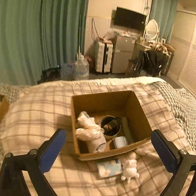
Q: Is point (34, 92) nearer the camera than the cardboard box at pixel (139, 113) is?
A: No.
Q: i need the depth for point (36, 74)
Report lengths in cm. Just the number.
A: 139.7
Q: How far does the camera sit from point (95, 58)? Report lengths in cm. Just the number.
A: 177.4
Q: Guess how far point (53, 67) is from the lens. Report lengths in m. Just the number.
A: 1.806
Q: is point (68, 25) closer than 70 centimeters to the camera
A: No.
